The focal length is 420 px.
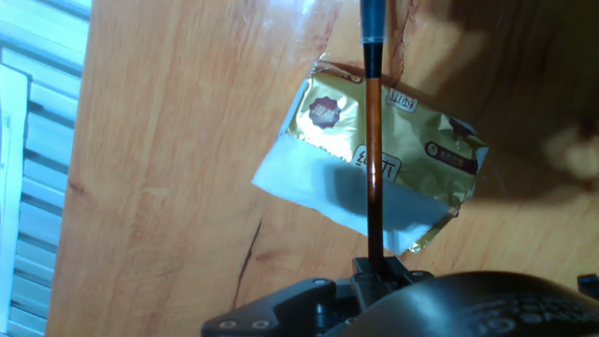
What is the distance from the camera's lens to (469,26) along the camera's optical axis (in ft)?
0.91

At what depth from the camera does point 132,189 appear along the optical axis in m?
0.36

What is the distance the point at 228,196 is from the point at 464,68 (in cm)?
20.3

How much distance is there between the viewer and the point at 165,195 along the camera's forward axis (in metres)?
0.36

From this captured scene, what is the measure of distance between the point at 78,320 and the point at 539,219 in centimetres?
43.5

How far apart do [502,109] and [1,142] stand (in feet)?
1.31

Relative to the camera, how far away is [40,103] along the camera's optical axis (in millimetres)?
341

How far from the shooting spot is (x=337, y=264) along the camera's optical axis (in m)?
0.36

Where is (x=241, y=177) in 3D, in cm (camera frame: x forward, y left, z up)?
(34.1, 5.2, -0.6)

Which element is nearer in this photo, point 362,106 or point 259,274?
point 362,106

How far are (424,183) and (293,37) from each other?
133 millimetres

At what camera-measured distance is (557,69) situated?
280 millimetres

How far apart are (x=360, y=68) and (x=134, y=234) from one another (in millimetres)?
243

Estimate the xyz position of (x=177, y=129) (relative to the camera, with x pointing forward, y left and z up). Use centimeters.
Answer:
(33.1, 10.0, 3.2)

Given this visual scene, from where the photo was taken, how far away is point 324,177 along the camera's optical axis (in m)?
0.27

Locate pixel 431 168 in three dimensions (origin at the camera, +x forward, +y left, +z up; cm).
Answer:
(25.5, -7.6, 0.1)

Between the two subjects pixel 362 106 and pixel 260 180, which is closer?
pixel 362 106

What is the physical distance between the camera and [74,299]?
0.42m

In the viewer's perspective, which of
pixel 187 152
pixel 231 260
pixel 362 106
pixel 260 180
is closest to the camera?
pixel 362 106

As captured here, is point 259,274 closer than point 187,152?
No

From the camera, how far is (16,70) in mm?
331

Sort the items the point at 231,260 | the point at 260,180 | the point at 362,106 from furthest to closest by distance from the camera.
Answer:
the point at 231,260
the point at 260,180
the point at 362,106

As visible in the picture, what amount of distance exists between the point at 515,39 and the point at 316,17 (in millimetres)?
130
